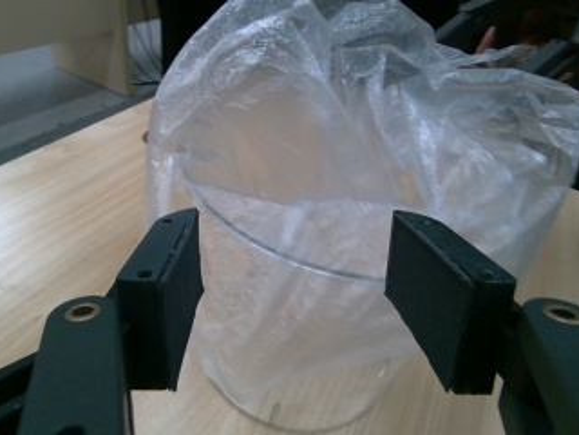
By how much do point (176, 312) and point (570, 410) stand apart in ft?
0.210

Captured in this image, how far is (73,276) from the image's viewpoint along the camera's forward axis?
0.979 ft

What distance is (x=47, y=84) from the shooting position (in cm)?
187.0

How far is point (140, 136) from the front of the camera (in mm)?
466

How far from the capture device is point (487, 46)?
0.980 feet

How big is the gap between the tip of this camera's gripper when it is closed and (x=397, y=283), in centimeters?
3.1

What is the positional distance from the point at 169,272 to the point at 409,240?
5.5 cm

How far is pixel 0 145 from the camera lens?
1.437m

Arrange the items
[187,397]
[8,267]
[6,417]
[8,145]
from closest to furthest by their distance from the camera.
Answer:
[6,417]
[187,397]
[8,267]
[8,145]

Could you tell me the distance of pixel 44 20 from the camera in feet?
4.817

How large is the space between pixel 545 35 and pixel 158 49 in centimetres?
206.4

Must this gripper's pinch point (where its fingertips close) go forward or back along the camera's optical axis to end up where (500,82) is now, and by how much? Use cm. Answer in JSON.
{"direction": "forward", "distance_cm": 11.2}

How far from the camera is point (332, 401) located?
0.858 feet

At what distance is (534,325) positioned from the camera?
2.58 inches

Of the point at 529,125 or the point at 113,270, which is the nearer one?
the point at 529,125

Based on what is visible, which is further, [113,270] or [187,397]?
[113,270]

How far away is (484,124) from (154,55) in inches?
83.60

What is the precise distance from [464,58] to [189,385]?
27.6 cm

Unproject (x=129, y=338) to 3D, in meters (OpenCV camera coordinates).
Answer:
(-0.029, 0.022, 0.070)

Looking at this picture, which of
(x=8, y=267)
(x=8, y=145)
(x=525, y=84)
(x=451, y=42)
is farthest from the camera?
(x=8, y=145)

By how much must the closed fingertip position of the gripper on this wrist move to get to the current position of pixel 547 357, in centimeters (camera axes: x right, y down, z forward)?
(3.6, 1.3, -5.5)

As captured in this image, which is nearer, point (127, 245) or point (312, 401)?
point (312, 401)

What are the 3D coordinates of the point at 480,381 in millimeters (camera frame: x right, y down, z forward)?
(36, 31, 77)

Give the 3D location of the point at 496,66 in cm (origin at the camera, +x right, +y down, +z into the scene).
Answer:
(13.4, -9.8, 26.5)

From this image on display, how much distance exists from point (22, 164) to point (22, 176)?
0.077 ft

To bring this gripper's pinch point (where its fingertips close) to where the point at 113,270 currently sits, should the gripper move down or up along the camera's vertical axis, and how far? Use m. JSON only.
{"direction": "down", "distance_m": 0.036}

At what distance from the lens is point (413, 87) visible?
0.789 feet
